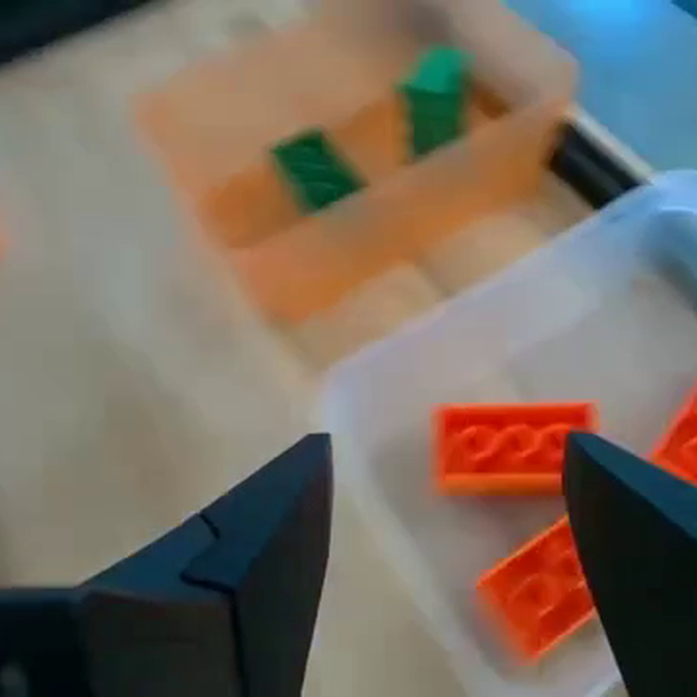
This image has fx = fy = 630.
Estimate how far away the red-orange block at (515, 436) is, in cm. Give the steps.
Real size ≈ 3.4 cm
Edge pixels: (515, 405), (515, 492)
Size in the image = 492 - 405 = 87 px
Depth = focal length · real size / size in the image = 630 · 3.4 / 87 = 24.6 cm
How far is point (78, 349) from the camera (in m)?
0.31
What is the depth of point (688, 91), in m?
1.59
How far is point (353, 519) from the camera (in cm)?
26.0
